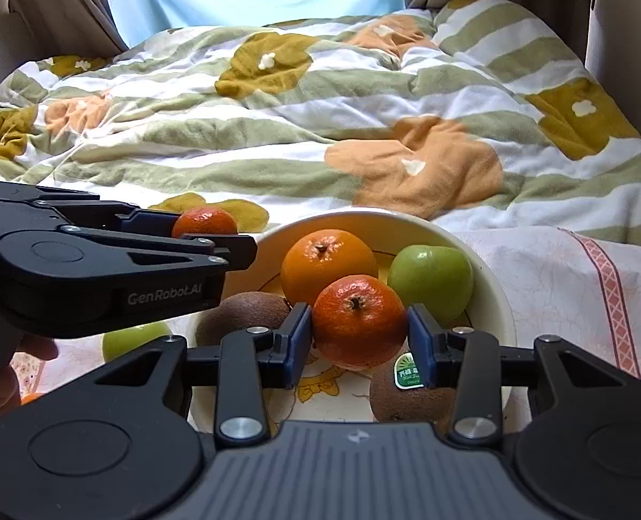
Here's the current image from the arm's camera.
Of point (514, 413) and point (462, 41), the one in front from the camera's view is point (514, 413).
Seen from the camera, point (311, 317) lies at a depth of 6 inches.
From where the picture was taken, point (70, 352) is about 12 inches away.
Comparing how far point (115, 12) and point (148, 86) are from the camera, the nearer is point (148, 86).
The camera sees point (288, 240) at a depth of 11 inches.
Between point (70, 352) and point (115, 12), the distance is 63 inches.
